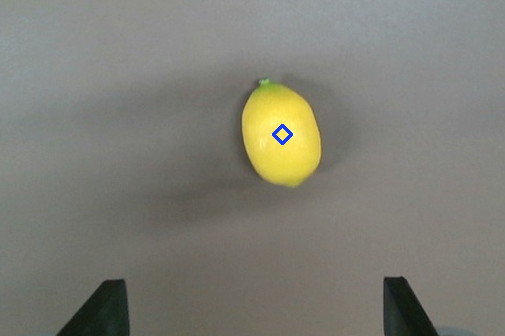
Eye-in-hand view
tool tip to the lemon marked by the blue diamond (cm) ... 18
